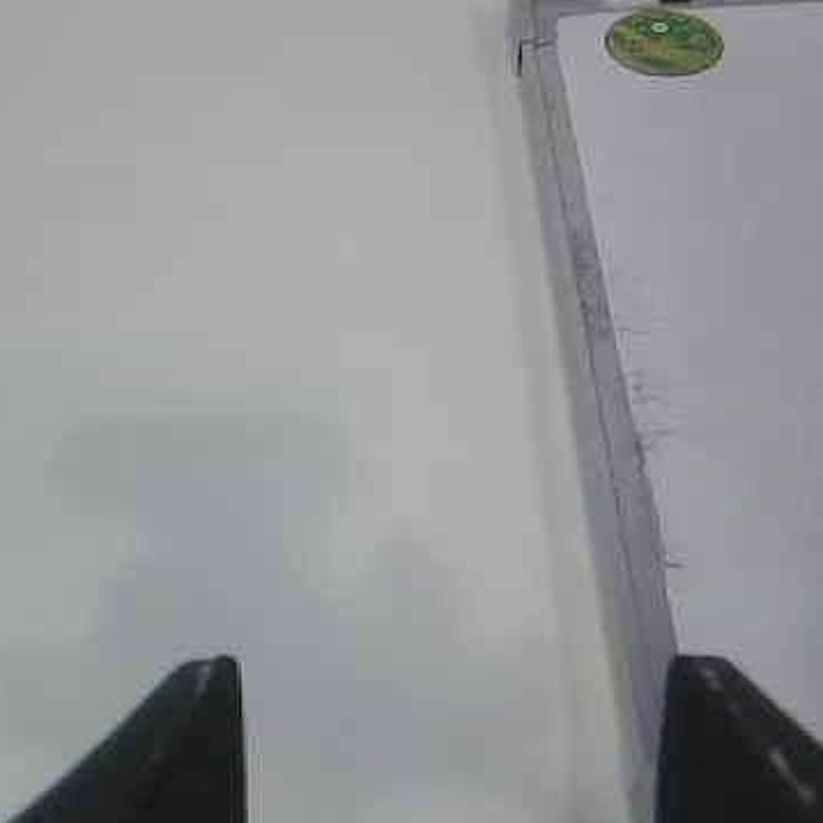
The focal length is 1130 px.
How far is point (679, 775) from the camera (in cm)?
11.0
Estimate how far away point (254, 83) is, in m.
0.536
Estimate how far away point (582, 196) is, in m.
0.467
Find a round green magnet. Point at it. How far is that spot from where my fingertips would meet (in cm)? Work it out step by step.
Where the fingertips would meet: pixel (451, 739), depth ~ 12.0 cm
Round green magnet: pixel (656, 42), depth ~ 53.1 cm
Ahead = object depth - fingertip depth = 53.1 - 12.0 = 41.1 cm
Right of the fingertips ~ 10.3 cm
Down from the fingertips ~ -21.8 cm
Straight-line distance = sqrt(ahead**2 + right**2 + down**2) = sqrt(41.1**2 + 10.3**2 + (-21.8)**2) = 47.7 cm
